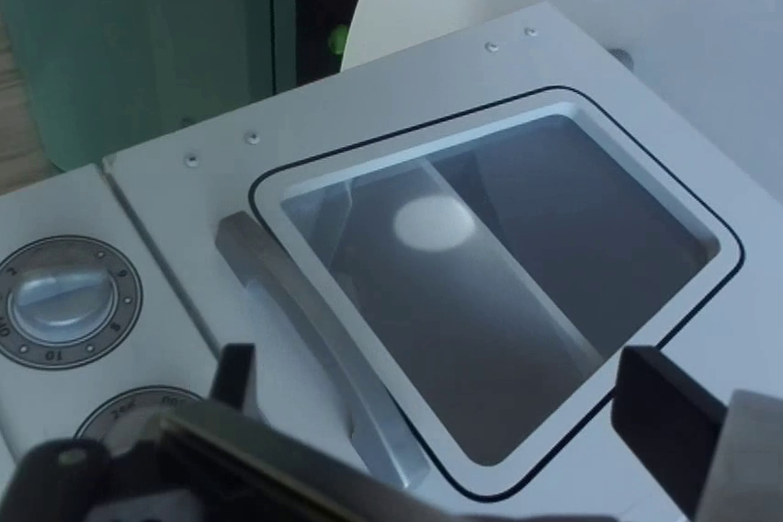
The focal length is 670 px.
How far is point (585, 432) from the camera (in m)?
0.26
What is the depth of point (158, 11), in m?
1.96
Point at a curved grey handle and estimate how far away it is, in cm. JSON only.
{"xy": [387, 447], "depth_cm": 22.5}
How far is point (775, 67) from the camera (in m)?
0.39
